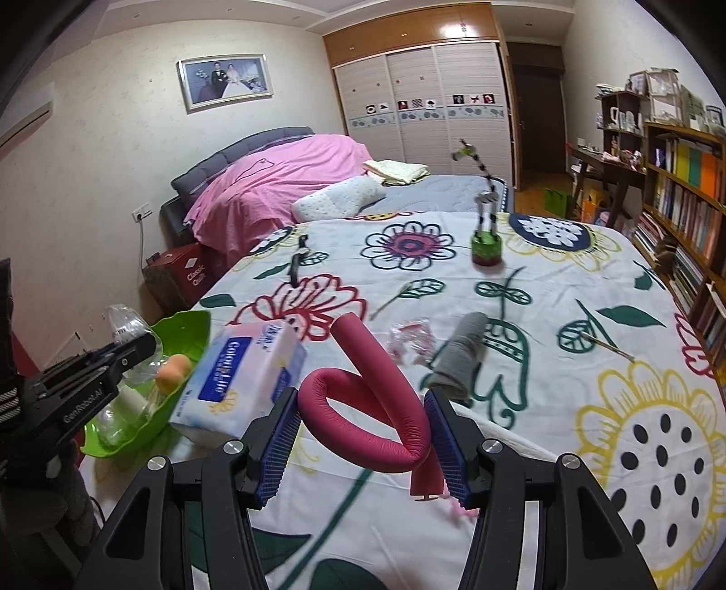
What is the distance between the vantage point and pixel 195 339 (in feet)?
1.067

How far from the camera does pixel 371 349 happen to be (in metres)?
0.120

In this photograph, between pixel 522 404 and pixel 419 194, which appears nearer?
pixel 522 404

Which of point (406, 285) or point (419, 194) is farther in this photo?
point (419, 194)

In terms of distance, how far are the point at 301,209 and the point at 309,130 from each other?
193.2 centimetres

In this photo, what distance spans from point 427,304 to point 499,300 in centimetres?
8.4

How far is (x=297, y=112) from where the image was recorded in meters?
2.593

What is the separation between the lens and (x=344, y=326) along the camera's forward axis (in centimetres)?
12.5

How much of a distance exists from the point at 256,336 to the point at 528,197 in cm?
340.6

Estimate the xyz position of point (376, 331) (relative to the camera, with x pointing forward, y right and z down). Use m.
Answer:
(0.290, 0.012, 0.012)

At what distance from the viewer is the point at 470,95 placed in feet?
7.832

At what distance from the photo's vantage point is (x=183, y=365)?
0.898 feet

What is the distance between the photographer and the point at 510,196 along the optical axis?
70.41 inches

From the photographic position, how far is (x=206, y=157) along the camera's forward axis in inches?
73.51

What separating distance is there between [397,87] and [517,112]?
1563 mm

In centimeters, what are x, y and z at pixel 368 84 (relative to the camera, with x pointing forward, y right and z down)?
(280.4, 4.4, -320.7)

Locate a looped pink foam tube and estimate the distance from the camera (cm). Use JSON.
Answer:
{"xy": [363, 408], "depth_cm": 11.7}

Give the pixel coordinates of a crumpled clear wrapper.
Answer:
(410, 341)

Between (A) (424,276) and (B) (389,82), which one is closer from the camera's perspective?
(A) (424,276)
